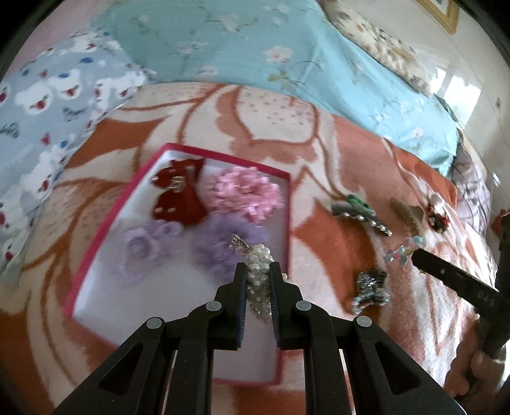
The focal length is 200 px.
(1) If rows were numbered upward starting from the bottom edge, which of the silver sparkly clip or the red bow would be in a higher-numbered row?
Solution: the red bow
(2) To shrink the gap between the pink flower at (245, 193) and the silver sparkly clip, which way in the picture should the pink flower at (245, 193) be slid, right or left?
Solution: right
(3) In a frame centered on the silver sparkly clip with image x pointing right, is the x coordinate of the pink flower at (245, 193) negative or positive?
Solution: negative
